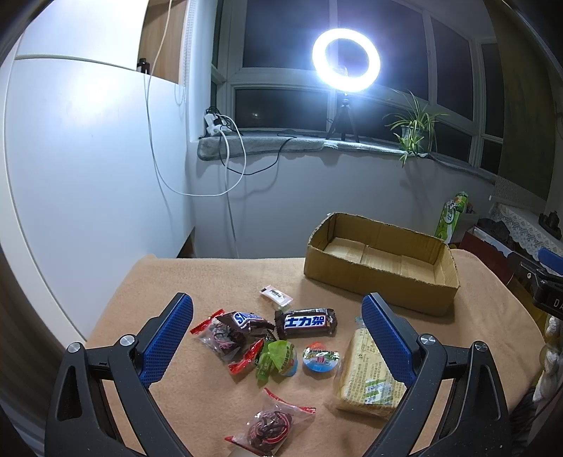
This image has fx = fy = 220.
The camera is separated from pixel (221, 86) by 112.2 cm.
The segment joining pixel (215, 309) and pixel (184, 154) has a length of 55.9 cm.
Measured from the camera, pixel (125, 316) is 24.8 cm away.
Of pixel (215, 309) and pixel (365, 353), the one with the larger depth is pixel (215, 309).
The distance from the camera to pixel (184, 154) comes out to 63.8 cm.
In this image, the depth of pixel (137, 264) is roughly 35.8 cm.
